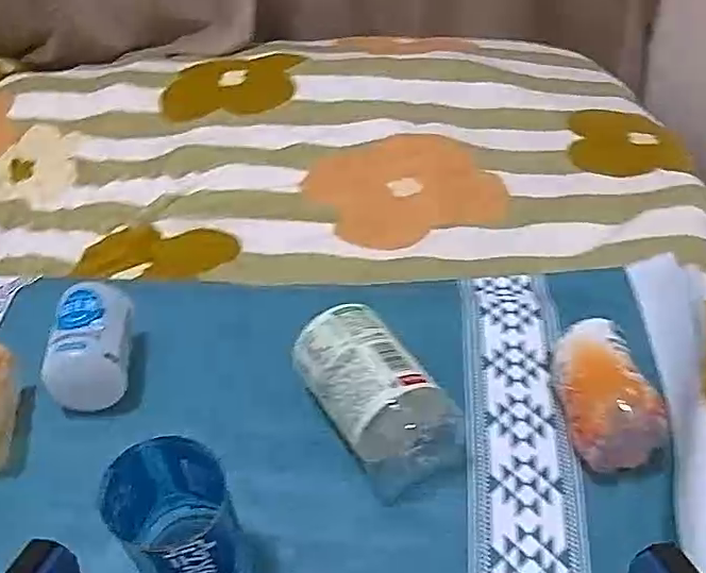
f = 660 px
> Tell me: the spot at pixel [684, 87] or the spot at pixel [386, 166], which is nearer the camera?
spot at pixel [386, 166]
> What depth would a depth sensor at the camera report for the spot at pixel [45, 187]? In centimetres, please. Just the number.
103.5
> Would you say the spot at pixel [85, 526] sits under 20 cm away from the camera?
nope
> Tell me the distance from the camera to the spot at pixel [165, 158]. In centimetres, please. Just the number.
104.6
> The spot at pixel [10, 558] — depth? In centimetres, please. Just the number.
34.9
